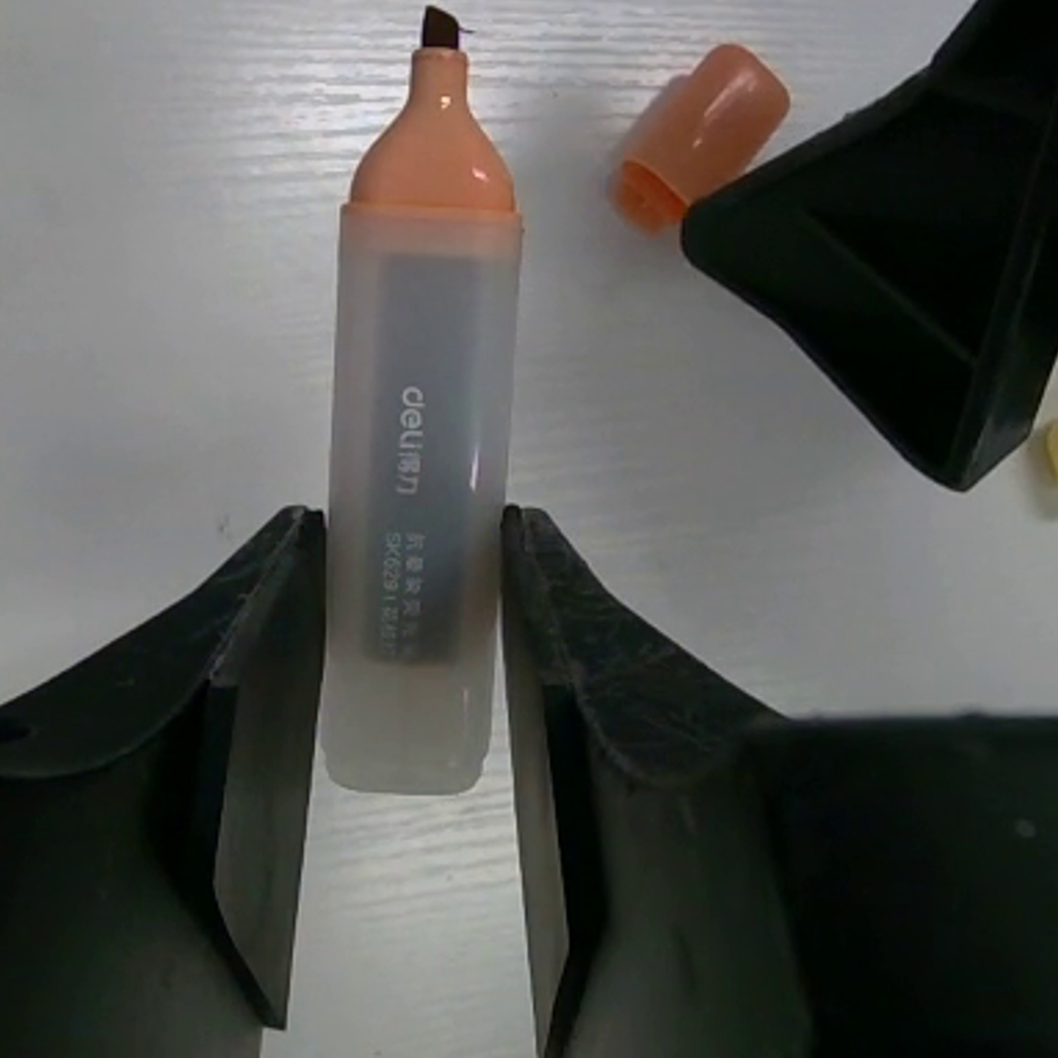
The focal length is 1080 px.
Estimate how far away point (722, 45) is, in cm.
25.1
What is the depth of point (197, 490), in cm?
22.9
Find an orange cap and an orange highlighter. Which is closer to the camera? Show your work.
Orange cap: pixel (708, 125), depth ≈ 24.5 cm
Orange highlighter: pixel (432, 222), depth ≈ 13.8 cm
Compare the depths: 13.8 < 24.5
Closer: orange highlighter
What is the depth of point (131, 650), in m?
0.094
